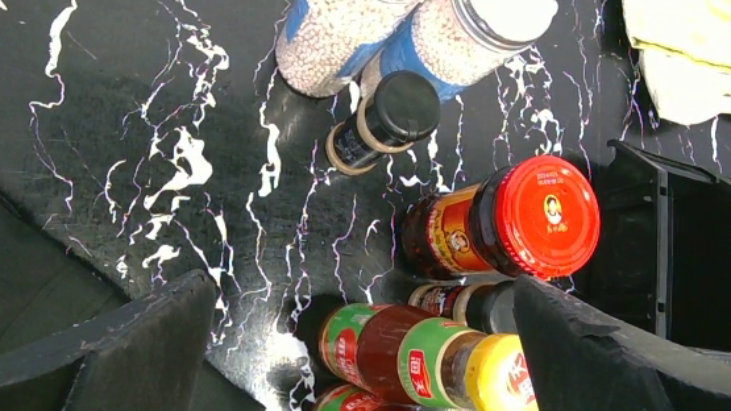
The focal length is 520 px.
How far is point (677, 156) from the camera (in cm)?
51.8
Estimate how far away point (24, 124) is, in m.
0.31
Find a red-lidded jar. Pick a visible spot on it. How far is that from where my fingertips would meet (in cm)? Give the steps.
Where the fingertips would meet: at (366, 285), depth ≈ 14.9 cm
Red-lidded jar: at (531, 220), depth ≈ 27.0 cm
Forward = object depth − fingertip depth = 27.0 − 14.9 = 12.1 cm
Right of the fingertips ≈ 8.5 cm
Down from the fingertips ≈ -1.8 cm
Distance = √(forward² + right² + down²) = √(12.1² + 8.5² + (-1.8)²) = 14.9 cm
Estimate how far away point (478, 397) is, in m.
0.19
